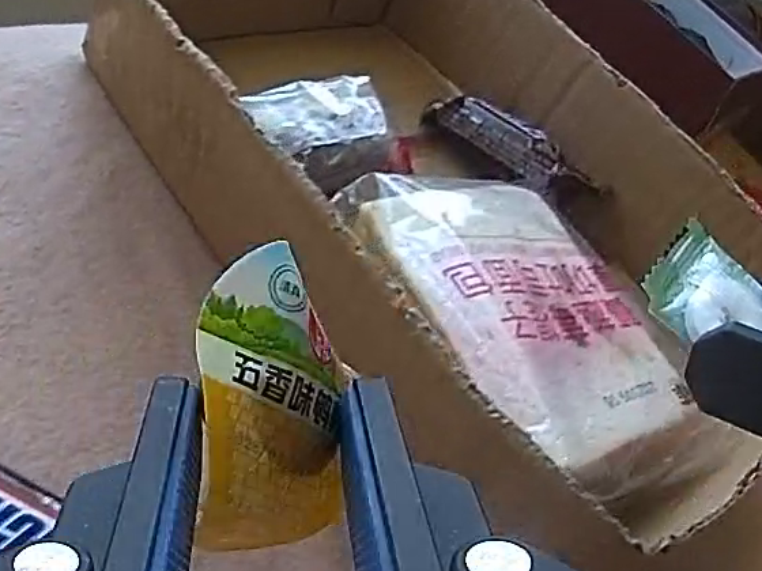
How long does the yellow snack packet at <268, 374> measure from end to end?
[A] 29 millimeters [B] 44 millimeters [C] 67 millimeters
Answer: [B]
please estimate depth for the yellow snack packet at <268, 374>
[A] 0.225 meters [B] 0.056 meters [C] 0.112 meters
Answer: [C]
